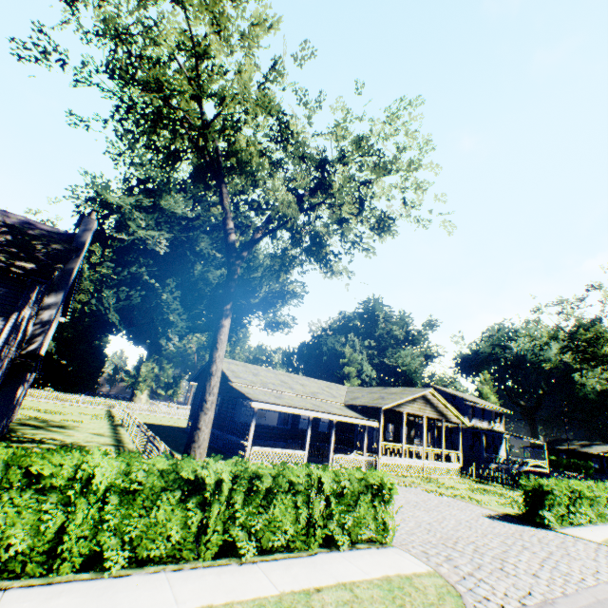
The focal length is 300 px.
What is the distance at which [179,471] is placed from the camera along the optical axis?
608 centimetres

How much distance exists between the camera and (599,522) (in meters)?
15.9

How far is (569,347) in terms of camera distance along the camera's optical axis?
122 feet

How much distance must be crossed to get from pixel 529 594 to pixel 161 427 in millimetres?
29340

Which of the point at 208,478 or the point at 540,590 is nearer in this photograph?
the point at 208,478

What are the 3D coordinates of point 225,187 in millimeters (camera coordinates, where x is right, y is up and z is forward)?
(-3642, 5407, 14125)

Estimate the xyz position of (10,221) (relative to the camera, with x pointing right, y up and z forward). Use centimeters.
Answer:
(-1588, 445, 1647)

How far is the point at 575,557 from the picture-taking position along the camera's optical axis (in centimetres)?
992

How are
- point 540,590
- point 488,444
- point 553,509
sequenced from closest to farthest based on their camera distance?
point 540,590
point 553,509
point 488,444

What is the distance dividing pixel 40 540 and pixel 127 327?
4224cm

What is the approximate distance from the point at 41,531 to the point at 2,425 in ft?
44.4

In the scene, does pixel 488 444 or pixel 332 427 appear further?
pixel 488 444

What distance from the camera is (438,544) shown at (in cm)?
925

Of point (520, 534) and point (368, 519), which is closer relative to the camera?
point (368, 519)

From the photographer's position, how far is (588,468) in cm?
4925

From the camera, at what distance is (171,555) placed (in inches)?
246

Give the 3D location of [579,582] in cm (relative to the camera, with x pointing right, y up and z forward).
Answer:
(724, -734, 801)

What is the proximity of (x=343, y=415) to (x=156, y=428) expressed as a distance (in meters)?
17.2

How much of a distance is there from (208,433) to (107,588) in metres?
5.36

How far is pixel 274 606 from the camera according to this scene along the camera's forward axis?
4.97m

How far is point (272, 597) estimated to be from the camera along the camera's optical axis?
521cm

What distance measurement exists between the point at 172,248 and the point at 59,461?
43.5 m

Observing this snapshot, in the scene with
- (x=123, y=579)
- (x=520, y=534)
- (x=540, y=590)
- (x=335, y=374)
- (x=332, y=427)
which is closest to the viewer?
(x=123, y=579)
